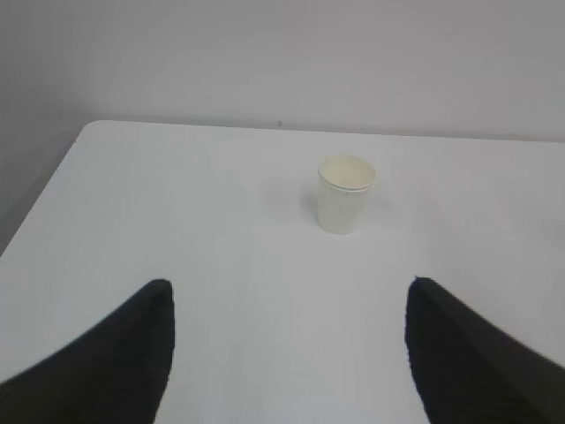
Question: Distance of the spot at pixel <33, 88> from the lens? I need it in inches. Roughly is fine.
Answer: 28 inches

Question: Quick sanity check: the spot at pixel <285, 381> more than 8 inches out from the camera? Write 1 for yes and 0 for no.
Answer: 1

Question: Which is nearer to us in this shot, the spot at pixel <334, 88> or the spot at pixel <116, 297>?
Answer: the spot at pixel <116, 297>

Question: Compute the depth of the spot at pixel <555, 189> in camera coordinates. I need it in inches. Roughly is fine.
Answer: 27 inches

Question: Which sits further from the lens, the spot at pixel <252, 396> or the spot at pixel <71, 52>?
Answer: the spot at pixel <71, 52>

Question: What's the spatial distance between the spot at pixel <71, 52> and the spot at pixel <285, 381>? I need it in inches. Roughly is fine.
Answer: 23 inches

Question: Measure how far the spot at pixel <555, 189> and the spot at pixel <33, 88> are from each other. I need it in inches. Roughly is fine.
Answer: 33 inches

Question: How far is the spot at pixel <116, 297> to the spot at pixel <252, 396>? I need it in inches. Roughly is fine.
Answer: 7 inches

